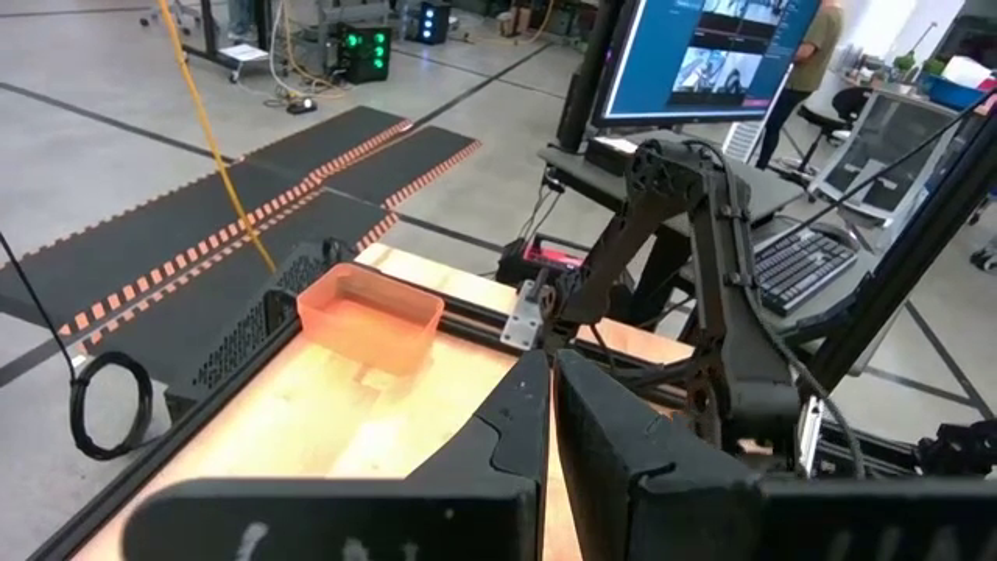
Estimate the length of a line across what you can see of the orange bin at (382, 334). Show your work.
Actual size ≈ 13.6 cm
Edges: (350, 357), (383, 274)
Size in the image = sqrt((383 - 350)^2 + (357 - 274)^2) = 89 px
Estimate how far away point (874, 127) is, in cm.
324.3
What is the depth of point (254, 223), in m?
2.414
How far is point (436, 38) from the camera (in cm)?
601.6
